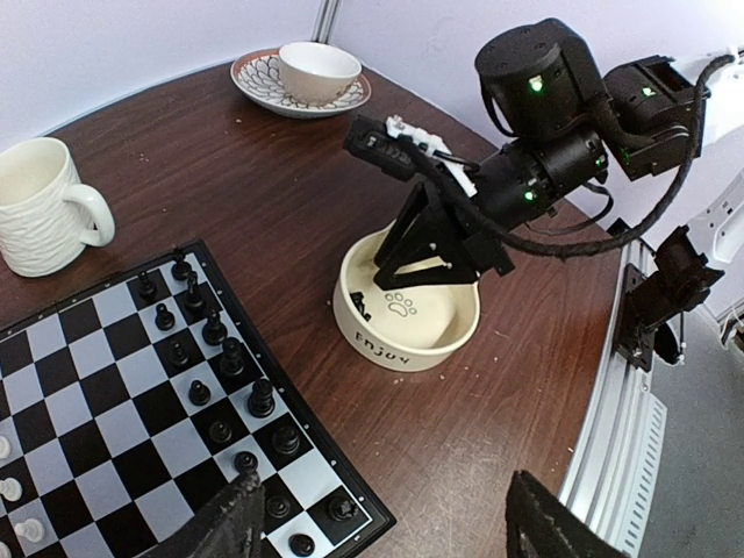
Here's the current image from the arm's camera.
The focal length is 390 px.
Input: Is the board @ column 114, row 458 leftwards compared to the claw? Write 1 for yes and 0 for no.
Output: 1
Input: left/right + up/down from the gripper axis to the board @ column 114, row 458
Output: 0.178 m to the left and 0.096 m down
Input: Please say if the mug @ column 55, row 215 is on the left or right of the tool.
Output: left
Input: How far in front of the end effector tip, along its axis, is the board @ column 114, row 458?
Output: 0.071 m
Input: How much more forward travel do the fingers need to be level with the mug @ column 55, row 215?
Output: 0.172 m
